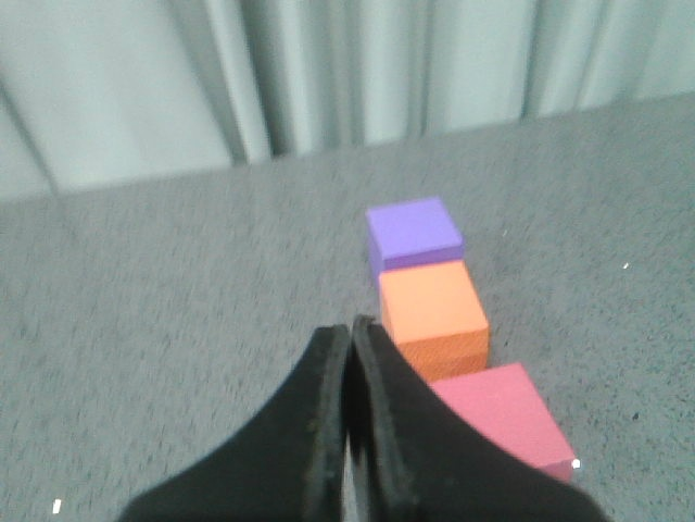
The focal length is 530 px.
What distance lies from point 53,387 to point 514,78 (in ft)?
1.795

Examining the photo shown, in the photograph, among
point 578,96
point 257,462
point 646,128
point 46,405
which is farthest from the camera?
point 578,96

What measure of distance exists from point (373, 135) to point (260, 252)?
23.0 cm

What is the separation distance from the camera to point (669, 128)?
60.3 centimetres

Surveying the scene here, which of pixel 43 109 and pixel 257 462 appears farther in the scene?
pixel 43 109

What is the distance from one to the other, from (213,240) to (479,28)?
14.29 inches

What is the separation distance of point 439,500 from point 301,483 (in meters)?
0.016

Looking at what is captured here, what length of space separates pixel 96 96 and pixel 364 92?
0.285m

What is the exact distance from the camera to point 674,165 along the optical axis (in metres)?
0.547

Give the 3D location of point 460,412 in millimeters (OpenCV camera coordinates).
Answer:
(59, 92, 280)

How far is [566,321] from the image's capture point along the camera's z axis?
1.307 feet

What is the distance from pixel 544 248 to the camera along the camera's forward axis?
46.5 centimetres

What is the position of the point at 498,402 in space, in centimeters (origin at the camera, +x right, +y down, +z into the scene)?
(8.0, 8.8, 28.3)

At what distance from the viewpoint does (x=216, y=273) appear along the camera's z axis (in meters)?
0.475

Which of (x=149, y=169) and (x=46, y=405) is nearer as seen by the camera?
(x=46, y=405)

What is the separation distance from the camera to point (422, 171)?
1.899ft

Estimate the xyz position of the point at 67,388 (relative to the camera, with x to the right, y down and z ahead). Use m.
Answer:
(-0.202, 0.109, 0.387)

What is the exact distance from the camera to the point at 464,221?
504mm

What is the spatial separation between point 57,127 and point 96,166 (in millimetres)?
55

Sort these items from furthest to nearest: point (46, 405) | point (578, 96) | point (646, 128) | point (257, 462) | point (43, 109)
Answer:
point (578, 96), point (646, 128), point (43, 109), point (46, 405), point (257, 462)

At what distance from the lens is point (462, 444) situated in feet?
0.235

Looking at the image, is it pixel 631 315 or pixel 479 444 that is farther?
pixel 631 315

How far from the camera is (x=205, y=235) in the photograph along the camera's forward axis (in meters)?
0.521
